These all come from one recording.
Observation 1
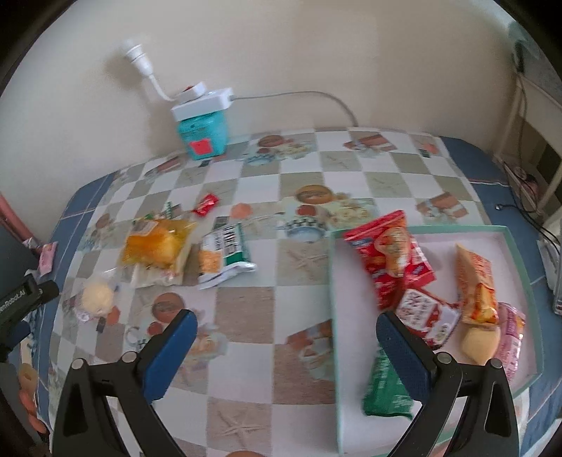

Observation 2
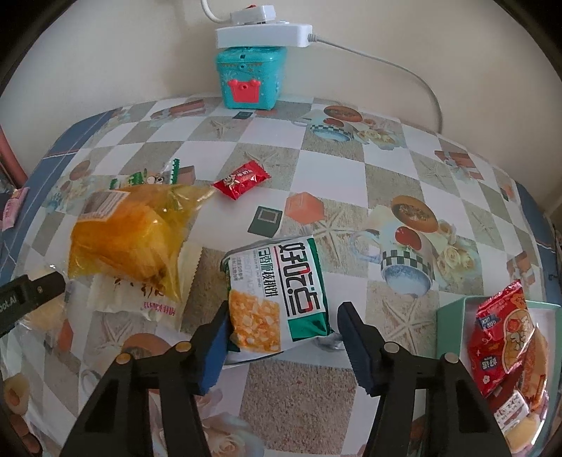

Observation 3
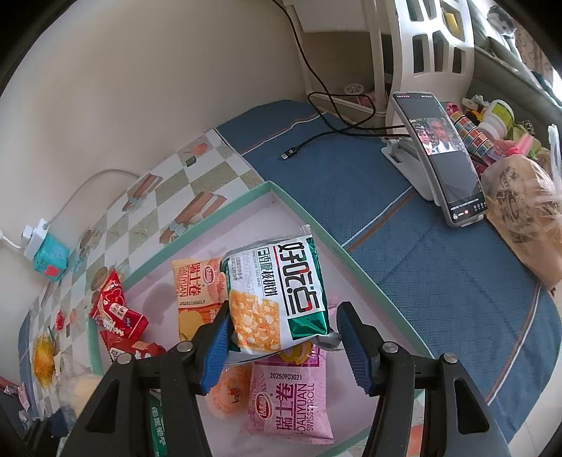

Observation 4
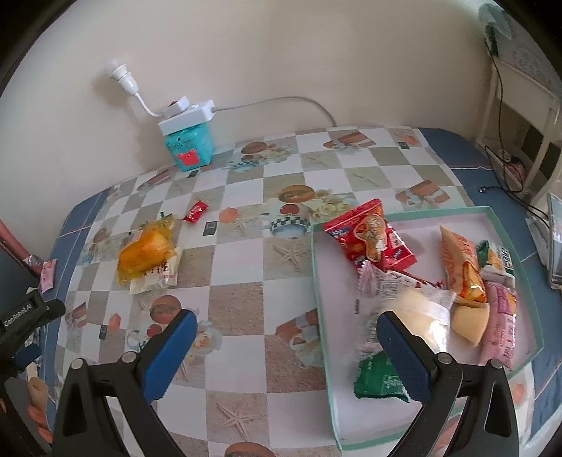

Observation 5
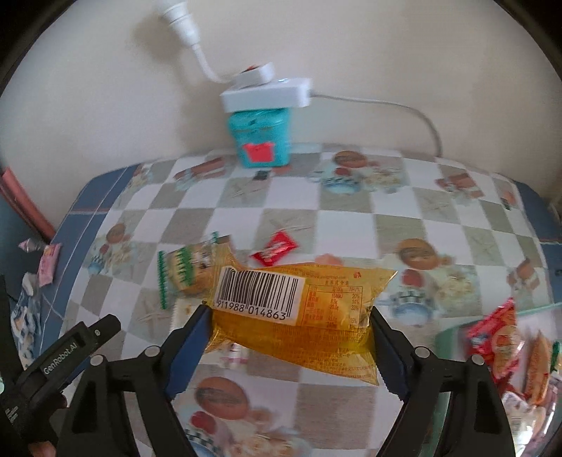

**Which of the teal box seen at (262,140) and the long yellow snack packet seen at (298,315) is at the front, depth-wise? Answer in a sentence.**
Of the teal box seen at (262,140) and the long yellow snack packet seen at (298,315), the camera is closer to the long yellow snack packet.

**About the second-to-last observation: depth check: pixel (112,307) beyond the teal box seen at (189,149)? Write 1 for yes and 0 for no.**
0

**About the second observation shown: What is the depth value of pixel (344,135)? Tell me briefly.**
The depth of pixel (344,135) is 22.3 cm.

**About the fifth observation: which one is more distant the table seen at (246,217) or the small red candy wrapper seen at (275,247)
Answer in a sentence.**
Seen from the camera, of the table seen at (246,217) and the small red candy wrapper seen at (275,247) the further one is the table.

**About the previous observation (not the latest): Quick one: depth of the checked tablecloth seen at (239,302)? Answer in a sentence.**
The camera is separated from the checked tablecloth seen at (239,302) by 23.5 cm.

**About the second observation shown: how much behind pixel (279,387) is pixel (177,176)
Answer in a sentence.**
The difference in camera distance, pixel (177,176) minus pixel (279,387), is 6.6 cm.

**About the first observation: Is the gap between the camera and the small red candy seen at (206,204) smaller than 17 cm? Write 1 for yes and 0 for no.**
0

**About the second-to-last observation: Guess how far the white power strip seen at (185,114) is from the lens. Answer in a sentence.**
The distance between the camera and the white power strip seen at (185,114) comes out to 31.2 cm.

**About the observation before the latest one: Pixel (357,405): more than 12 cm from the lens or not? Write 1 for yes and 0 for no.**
1

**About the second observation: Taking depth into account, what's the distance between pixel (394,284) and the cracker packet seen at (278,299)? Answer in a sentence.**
The distance of pixel (394,284) from the cracker packet seen at (278,299) is about 9.1 cm.

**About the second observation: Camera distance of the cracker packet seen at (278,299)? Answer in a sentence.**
Measured from the camera, the cracker packet seen at (278,299) is 10.5 cm away.

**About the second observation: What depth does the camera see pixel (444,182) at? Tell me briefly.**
Pixel (444,182) has a depth from the camera of 20.1 cm.

